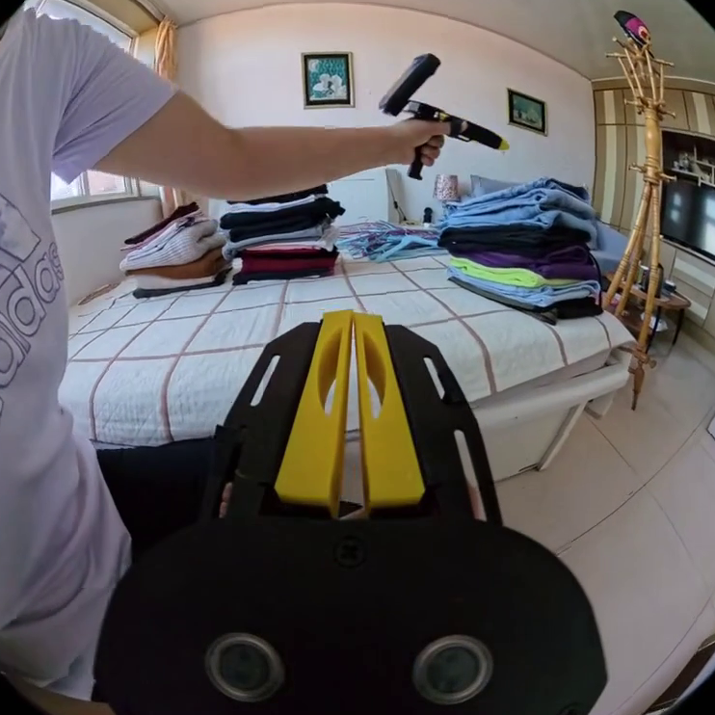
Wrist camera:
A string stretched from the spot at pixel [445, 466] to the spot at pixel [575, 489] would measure 45in.
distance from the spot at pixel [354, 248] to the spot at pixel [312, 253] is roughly 15in
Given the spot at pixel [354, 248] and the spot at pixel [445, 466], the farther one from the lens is the spot at pixel [354, 248].
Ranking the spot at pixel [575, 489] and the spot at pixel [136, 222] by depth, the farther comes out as the spot at pixel [136, 222].
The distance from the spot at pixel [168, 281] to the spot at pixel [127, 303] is 8in.
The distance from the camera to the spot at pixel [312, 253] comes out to 32in.
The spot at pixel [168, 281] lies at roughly 31in from the camera.
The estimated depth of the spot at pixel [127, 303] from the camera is 31in.
